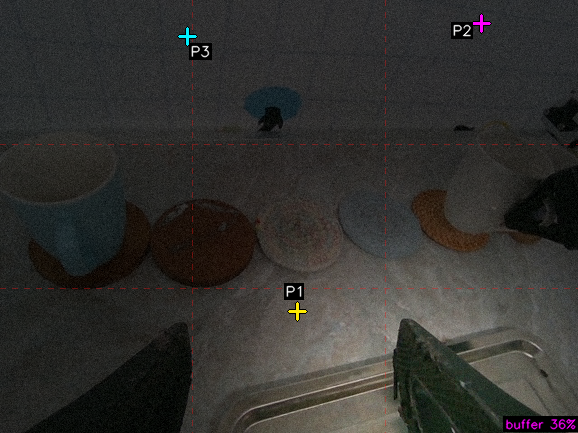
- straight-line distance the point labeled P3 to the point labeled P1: 36cm
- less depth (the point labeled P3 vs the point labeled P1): the point labeled P1
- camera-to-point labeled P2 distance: 53cm
